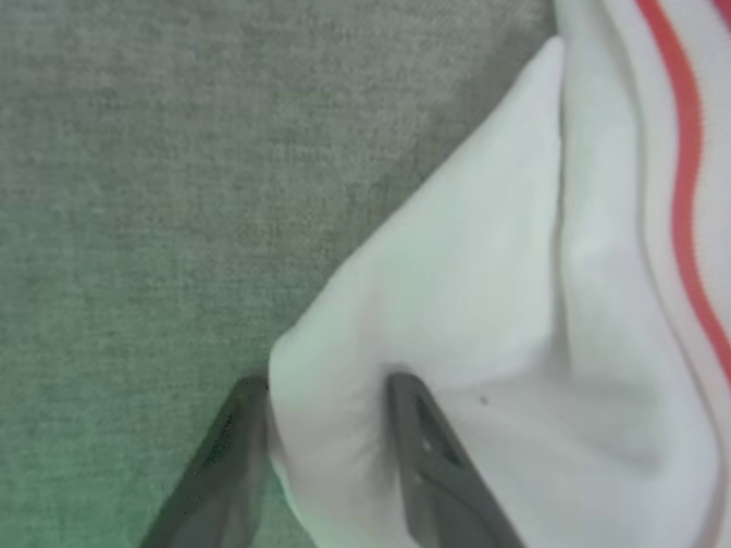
Operator: Find the distance between the surface at (215, 333) and the camera.
(A) 166 millimeters
(B) 95 millimeters
(C) 292 millimeters
Robot: (B) 95 millimeters
Operator: How far is the surface at (97, 328) located from the surface at (49, 493)?
(A) 64 millimeters
(B) 32 millimeters
Robot: (B) 32 millimeters
Operator: What is the depth value of the surface at (36, 321)?
(A) 50 millimeters
(B) 86 millimeters
Robot: (B) 86 millimeters
Operator: Please report the distance between the lens and the surface at (97, 328).
(A) 174 millimeters
(B) 89 millimeters
(C) 339 millimeters
Robot: (B) 89 millimeters
Operator: How far are the surface at (330, 257) and the surface at (270, 92) from each other?
(A) 30 millimeters
(B) 14 millimeters
Robot: (A) 30 millimeters
Operator: Compute the depth of the surface at (270, 92) in camera coordinates.
(A) 95 millimeters
(B) 167 millimeters
Robot: (A) 95 millimeters
Operator: Along the viewing direction, how far away is the surface at (330, 257)?
(A) 33 millimeters
(B) 57 millimeters
(C) 100 millimeters
Robot: (C) 100 millimeters
Operator: Give me the range from the camera to the surface at (124, 19).
(A) 141 millimeters
(B) 225 millimeters
(C) 88 millimeters
Robot: (C) 88 millimeters
